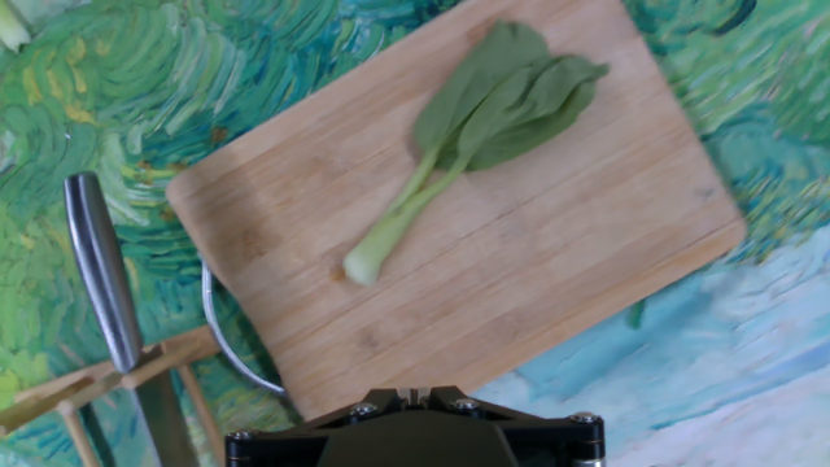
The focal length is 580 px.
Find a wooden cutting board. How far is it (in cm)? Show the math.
Location: (558, 235)
Endpoints: (252, 320), (665, 87)
Size in pixels = sqrt((665 - 252)^2 + (320 - 87)^2) = 474 px
Actual size ≈ 32.4 cm
Distance from the camera = focal length * actual size / size in pixels = 580 * 32.4 / 474 = 39.6 cm
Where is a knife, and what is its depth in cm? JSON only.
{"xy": [99, 260], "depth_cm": 33.7}
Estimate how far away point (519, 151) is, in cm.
38.6
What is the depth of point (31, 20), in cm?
41.5
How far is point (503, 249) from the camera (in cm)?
40.3
